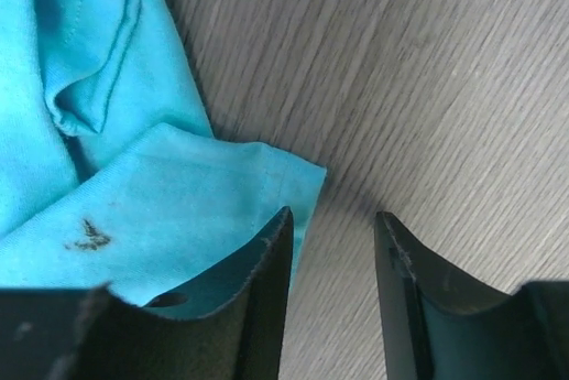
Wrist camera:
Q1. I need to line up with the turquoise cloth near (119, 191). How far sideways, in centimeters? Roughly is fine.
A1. 7 cm left

